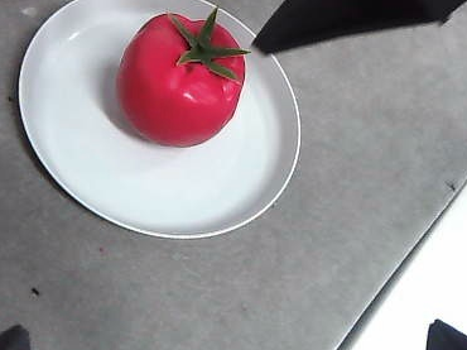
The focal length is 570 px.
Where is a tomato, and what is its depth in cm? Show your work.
Pixel: (181, 82)
Endpoints: (182, 15), (182, 147)
Size in pixels = 147 - 15 = 132 px
Actual size ≈ 7.9 cm
Distance = focal length × actual size / size in pixels = 570 × 7.9 / 132 = 34.1 cm
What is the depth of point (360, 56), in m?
0.48
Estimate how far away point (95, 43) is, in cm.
38.9
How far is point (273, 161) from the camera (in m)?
0.40
